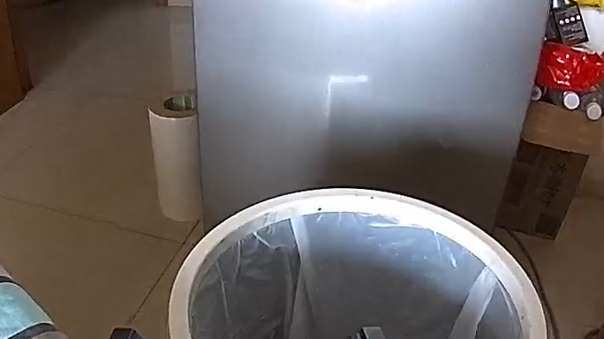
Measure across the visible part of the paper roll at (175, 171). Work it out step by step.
Actual size ≈ 26.2 cm
Edge pixels: (171, 94), (179, 219)
Apparent size = √((179 − 171)² + (219 − 94)²) = 125 px
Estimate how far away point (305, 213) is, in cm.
42.3
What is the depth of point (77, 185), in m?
1.266
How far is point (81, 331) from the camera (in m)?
0.900
